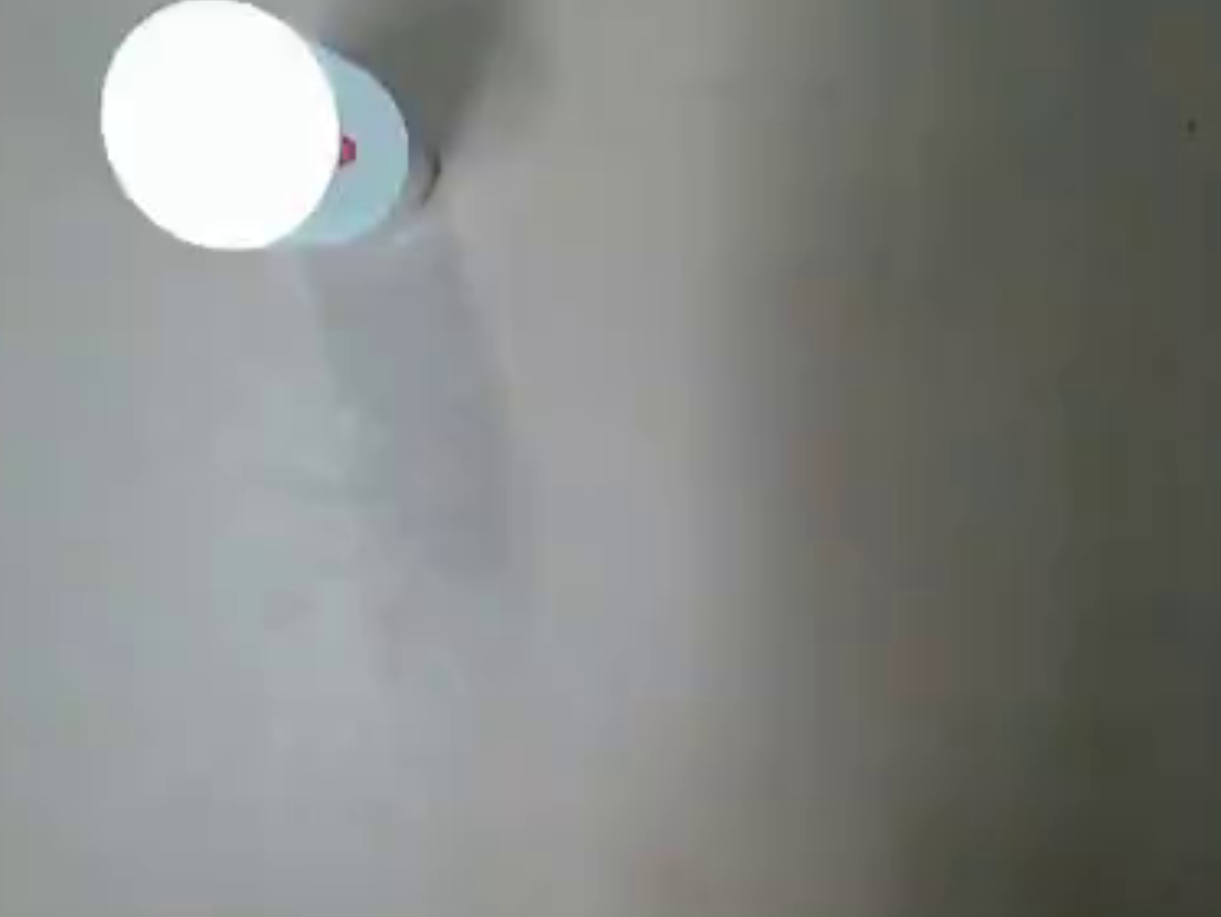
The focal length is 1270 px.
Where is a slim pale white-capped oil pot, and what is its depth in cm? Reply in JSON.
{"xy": [249, 128], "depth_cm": 31.3}
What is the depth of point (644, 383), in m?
0.509
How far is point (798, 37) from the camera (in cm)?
47.3
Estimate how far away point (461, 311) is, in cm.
50.0
